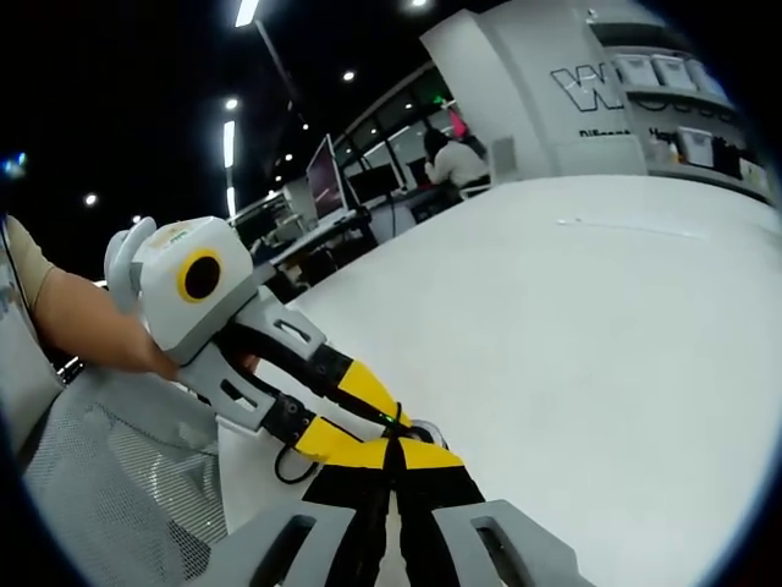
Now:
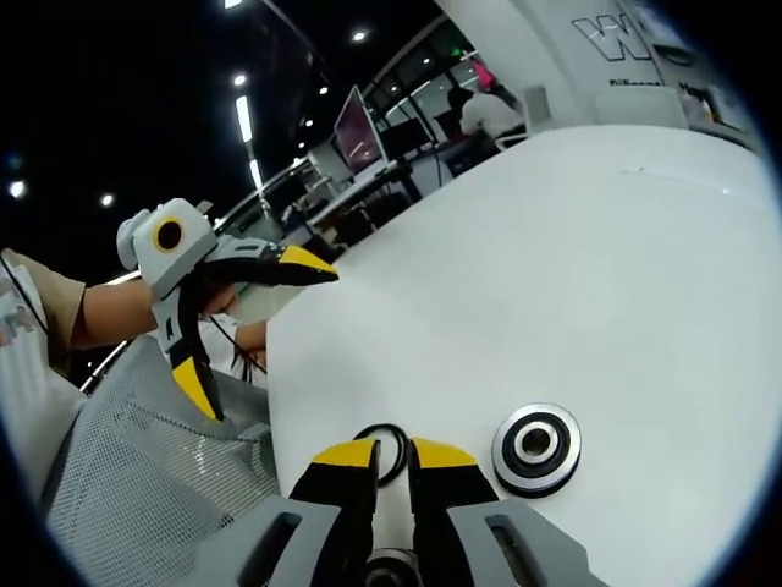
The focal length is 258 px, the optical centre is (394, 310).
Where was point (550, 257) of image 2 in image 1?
[465, 306]
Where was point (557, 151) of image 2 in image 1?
[508, 204]
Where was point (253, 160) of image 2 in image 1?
[230, 188]
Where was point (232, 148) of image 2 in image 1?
[214, 172]
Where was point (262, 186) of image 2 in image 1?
[235, 215]
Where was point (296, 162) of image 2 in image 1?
[270, 194]
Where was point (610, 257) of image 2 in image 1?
[519, 304]
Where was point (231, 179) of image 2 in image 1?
[208, 202]
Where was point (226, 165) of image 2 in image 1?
[206, 188]
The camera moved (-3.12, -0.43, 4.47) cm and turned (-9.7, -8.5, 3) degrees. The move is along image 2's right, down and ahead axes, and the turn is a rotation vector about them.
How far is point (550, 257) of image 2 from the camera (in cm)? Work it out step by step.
Same point in image 1: (465, 306)
Lens distortion: too large to triangulate
Depth by eye: about 20.1 cm
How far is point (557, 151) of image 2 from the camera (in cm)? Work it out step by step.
Same point in image 1: (508, 204)
Lens distortion: too large to triangulate
Depth by eye: about 43.4 cm
